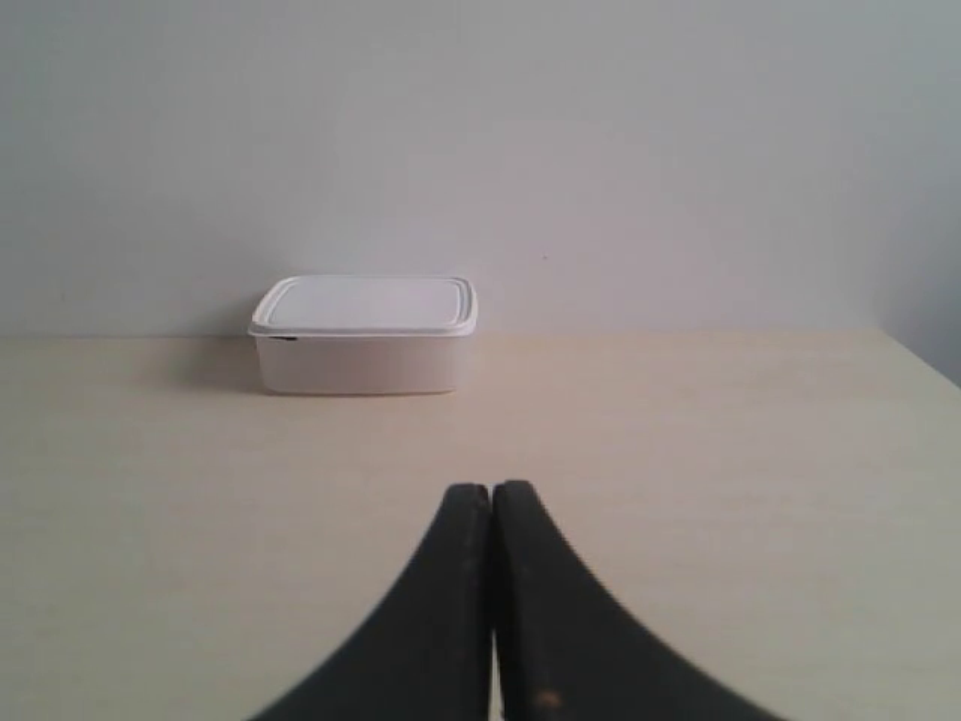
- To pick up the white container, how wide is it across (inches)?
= 7.0
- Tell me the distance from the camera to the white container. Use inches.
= 23.3
